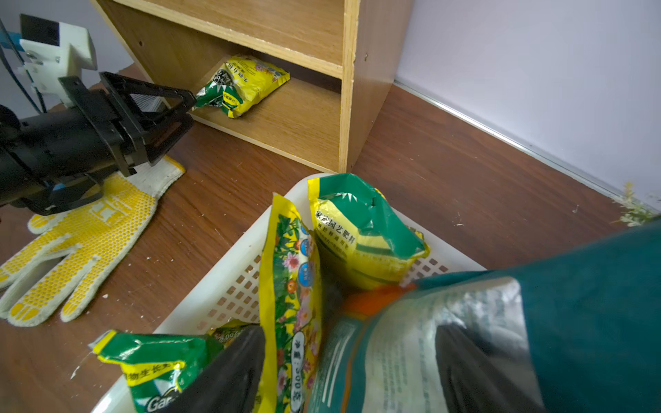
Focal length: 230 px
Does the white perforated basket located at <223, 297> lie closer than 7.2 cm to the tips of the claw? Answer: nope
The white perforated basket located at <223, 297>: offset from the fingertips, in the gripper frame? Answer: left by 9.9 cm, down by 6.6 cm, forward by 8.2 cm
